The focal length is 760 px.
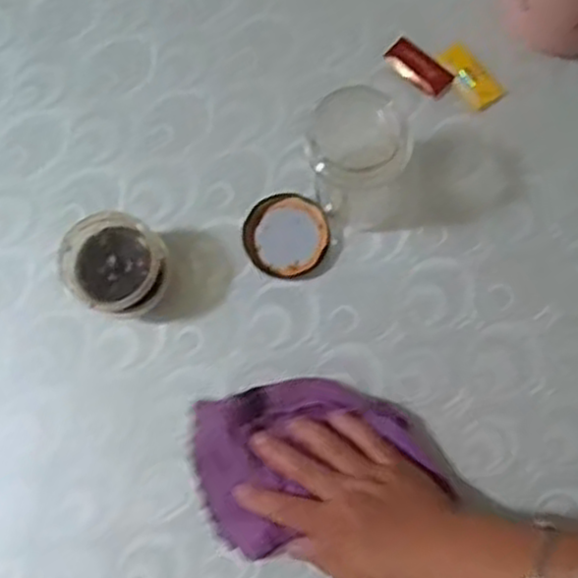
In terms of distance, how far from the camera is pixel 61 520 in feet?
1.83

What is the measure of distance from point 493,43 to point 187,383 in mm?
361

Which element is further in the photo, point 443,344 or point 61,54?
point 61,54

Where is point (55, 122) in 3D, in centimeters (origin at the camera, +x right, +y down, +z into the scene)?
(-18.6, -13.3, 62.5)

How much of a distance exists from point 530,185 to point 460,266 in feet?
0.28

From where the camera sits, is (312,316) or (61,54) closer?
(312,316)

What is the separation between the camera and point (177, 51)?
623mm

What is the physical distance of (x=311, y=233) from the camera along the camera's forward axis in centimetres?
57.8

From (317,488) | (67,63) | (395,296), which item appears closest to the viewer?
(317,488)

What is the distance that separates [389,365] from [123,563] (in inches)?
9.34

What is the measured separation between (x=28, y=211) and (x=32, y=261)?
0.04 meters

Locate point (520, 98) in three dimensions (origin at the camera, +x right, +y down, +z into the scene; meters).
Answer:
(0.184, -0.151, 0.599)

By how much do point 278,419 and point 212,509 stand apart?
7.9 centimetres

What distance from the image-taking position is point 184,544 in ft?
1.76

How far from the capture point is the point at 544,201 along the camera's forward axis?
1.887 ft

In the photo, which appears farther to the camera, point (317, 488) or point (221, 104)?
point (221, 104)

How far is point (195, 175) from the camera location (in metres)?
0.60

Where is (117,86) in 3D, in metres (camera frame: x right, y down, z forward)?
(-0.137, -0.163, 0.624)

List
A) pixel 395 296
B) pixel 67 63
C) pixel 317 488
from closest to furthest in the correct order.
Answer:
pixel 317 488 → pixel 395 296 → pixel 67 63

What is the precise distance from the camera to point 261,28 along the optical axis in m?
0.62

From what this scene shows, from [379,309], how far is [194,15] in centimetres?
28.4

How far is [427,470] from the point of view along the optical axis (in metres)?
0.52

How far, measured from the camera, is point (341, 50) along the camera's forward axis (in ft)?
2.03
